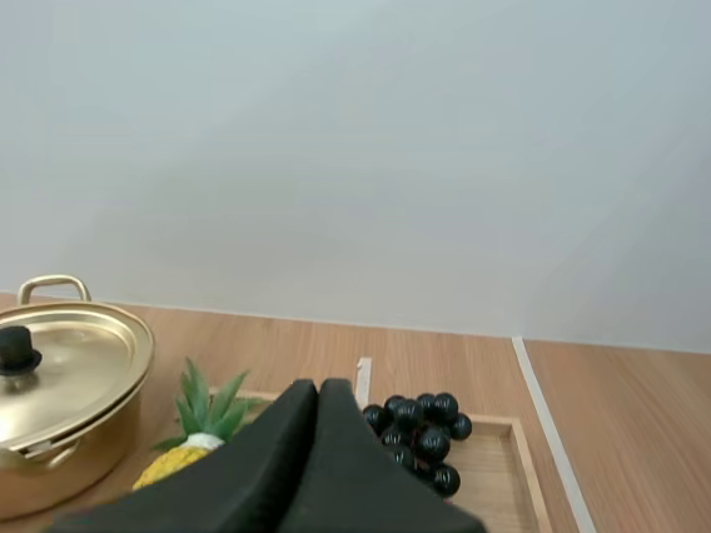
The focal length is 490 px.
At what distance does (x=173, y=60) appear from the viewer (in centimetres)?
42.8

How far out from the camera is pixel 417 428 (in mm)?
334

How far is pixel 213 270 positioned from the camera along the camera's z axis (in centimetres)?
52.7

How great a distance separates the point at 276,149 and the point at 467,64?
0.187 m

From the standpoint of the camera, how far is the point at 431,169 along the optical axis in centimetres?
45.4

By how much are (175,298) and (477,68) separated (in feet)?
1.285

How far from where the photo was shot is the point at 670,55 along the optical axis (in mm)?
392

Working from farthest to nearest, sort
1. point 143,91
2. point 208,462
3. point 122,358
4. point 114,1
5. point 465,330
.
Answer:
point 465,330 → point 143,91 → point 114,1 → point 122,358 → point 208,462

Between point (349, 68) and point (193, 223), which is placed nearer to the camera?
point (349, 68)

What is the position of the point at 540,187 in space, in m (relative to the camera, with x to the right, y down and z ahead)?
(0.175, -0.076, 0.453)

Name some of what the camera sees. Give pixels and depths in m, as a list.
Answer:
- grapes [426, 437]: 0.312 m

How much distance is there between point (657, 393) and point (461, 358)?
19.3 centimetres

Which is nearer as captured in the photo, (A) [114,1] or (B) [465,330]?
(A) [114,1]

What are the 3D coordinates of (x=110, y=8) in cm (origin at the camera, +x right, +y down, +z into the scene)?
(-20.5, -21.7, 41.2)

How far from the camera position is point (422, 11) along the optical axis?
1.289ft

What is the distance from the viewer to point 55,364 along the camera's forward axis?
343mm

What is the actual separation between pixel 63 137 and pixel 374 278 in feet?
1.086

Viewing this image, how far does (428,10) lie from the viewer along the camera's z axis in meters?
0.392
